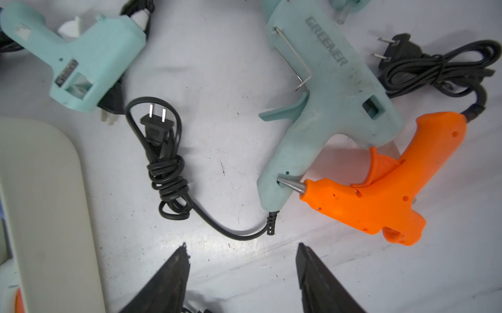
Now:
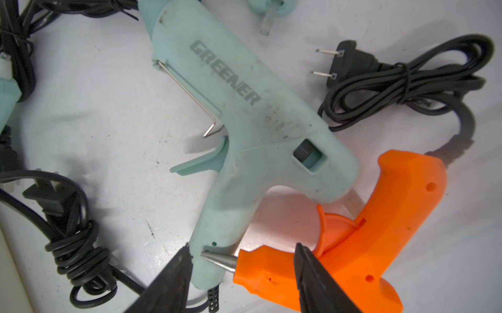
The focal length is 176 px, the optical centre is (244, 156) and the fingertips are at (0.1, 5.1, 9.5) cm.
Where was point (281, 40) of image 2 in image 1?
[350, 29]
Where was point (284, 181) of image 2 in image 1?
[348, 128]
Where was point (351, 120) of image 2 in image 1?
[399, 91]
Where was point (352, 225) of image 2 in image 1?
[395, 163]
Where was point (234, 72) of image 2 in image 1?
[332, 42]
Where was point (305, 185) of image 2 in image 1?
[365, 131]
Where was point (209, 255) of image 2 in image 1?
[283, 180]
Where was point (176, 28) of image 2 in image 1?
[297, 6]
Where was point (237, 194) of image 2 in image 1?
[312, 134]
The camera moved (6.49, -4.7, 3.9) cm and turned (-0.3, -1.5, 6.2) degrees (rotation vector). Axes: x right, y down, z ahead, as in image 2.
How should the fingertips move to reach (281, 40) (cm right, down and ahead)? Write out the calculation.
Same point in image 1: (350, 29)
Lens distortion: small
Corrected for the turn = (350, 29) rotated by (0.3, 1.5, -6.2) degrees = (342, 14)
Parallax in x = 342 - 281 = 61 px
Pixels from centre = 342 - 244 = 98 px
Depth = (focal length * move right - pixels from centre * move ahead) / parallax = (176 * 6.49 - 98 * 3.9) / 61 = (1142.24 - 382.2) / 61 = 760.04 / 61 = 12.5 cm
Right of the camera ~ 2.6 cm
Down from the camera ~ -7.8 cm
From the fingertips = (right, down, depth) - fingertips = (2.6, -7.8, 12.5) - (0.1, 5.1, 9.5) = (2.5, -12.9, 3.0) cm
Between the fingers? no
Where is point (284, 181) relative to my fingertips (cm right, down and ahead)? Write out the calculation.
Same point in image 1: (348, 128)
Lens distortion: small
Corrected for the turn = (348, 128) rotated by (0.3, 1.5, -6.2) degrees = (351, 115)
Parallax in x = 351 - 284 = 67 px
Pixels from centre = 351 - 244 = 107 px
Depth = (focal length * move right - pixels from centre * move ahead) / parallax = (176 * 6.49 - 107 * 3.9) / 67 = (1142.24 - 417.3) / 67 = 724.94 / 67 = 10.8 cm
Right of the camera = (x - centre x) * depth / focal length = (284 - 244) * 10.8 / 176 = 2.5 cm
Down from the camera = (y - centre y) * depth / focal length = (181 - 156) * 10.8 / 176 = 1.5 cm
From the fingertips = (right, down, depth) - fingertips = (2.5, 1.5, 10.8) - (0.1, 5.1, 9.5) = (2.4, -3.6, 1.3) cm
Between the fingers? no
